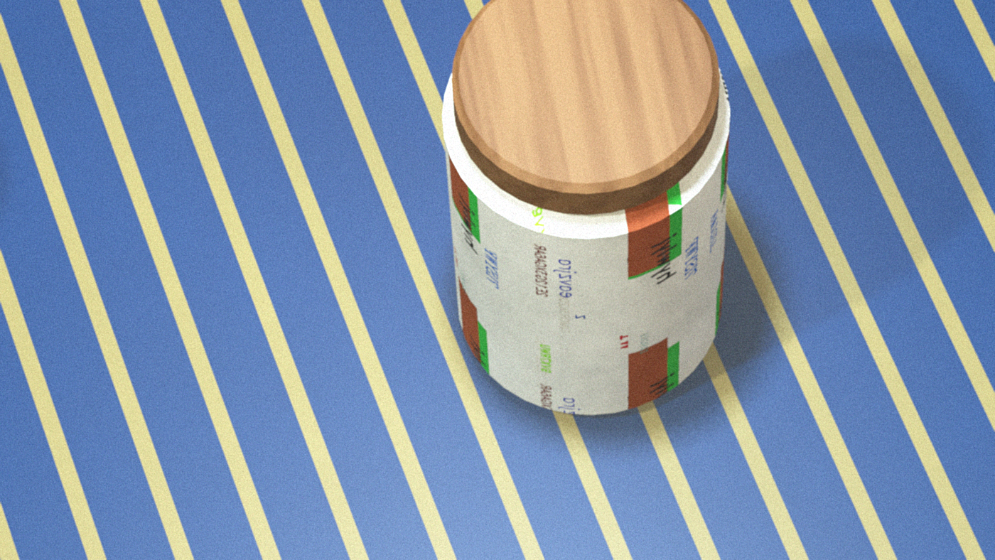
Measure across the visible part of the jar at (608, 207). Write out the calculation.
Actual size ~ 7.5 cm
Edge pixels: (450, 207), (725, 207)
Apparent size = 725 - 450 = 275 px
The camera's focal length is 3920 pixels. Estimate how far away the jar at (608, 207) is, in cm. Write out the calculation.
Depth = focal length * actual size / apparent size = 3920 * 7.5 / 275 = 106.9 cm
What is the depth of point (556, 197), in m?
1.020
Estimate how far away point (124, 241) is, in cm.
116.0
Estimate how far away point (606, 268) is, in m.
1.046
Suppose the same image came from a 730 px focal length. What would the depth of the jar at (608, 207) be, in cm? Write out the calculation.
Depth = focal length * actual size / apparent size = 730 * 7.5 / 275 = 19.9 cm
